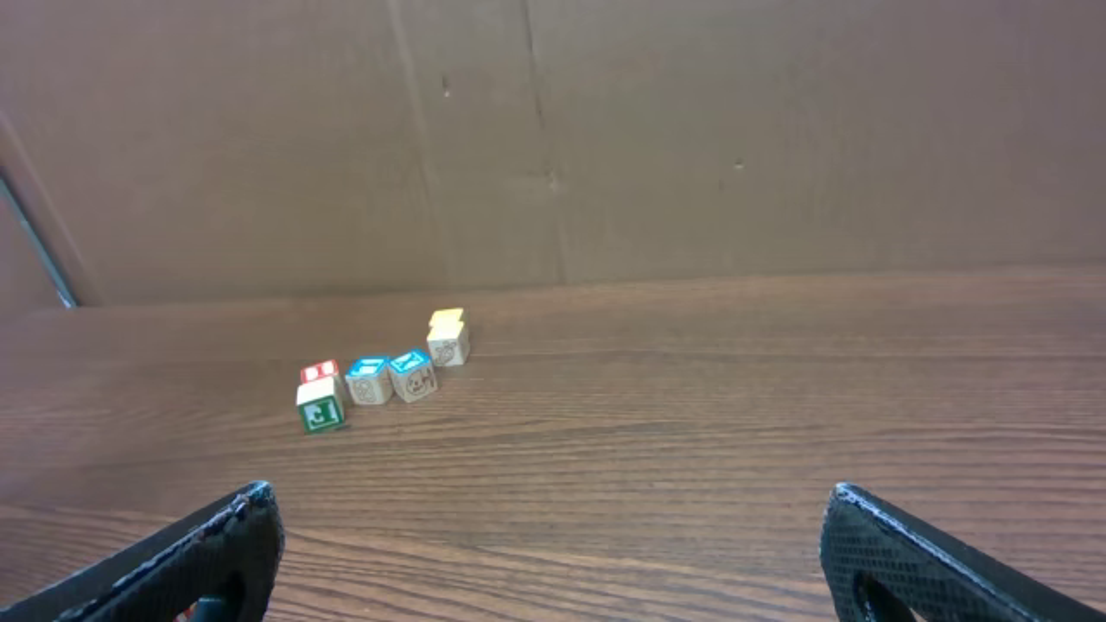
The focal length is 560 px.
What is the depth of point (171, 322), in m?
0.74
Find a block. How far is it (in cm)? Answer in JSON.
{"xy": [408, 368], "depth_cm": 46.8}
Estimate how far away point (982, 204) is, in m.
0.51
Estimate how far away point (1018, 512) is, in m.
0.29
